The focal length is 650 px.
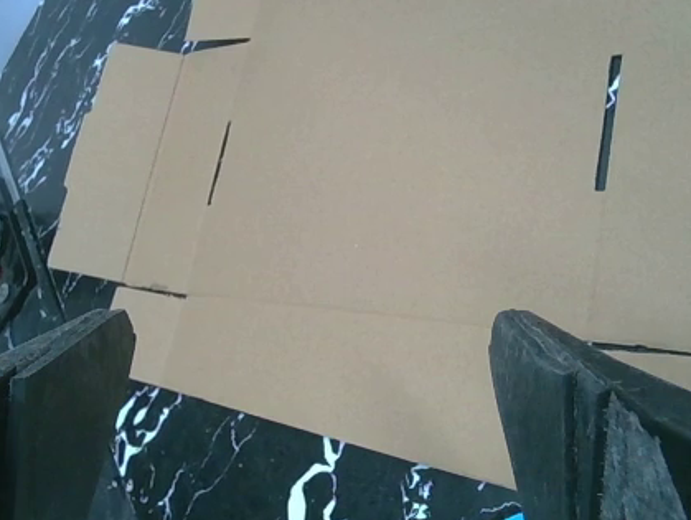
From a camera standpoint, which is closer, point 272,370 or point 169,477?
point 272,370

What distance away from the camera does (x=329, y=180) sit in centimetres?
36.1

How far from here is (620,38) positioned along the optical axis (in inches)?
10.61

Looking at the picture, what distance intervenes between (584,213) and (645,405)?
0.621 ft

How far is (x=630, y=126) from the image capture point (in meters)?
0.257

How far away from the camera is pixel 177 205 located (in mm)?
453

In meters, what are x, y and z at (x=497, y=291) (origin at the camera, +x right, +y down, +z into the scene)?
(0.064, 0.013, 0.276)

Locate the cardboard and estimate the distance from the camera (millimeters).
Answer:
(472, 96), 312 millimeters

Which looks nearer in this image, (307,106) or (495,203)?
(495,203)

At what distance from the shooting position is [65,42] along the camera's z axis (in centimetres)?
68.4

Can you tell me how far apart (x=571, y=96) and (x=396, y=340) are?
0.434ft

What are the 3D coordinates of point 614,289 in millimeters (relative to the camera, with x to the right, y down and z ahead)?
(101, 11, 244)

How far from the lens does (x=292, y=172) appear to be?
38.3 cm

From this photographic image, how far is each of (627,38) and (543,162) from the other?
0.061 m

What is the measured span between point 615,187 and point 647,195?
13 millimetres

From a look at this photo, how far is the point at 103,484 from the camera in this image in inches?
16.87

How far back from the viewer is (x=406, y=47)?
0.349 m

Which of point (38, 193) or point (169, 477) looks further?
point (38, 193)
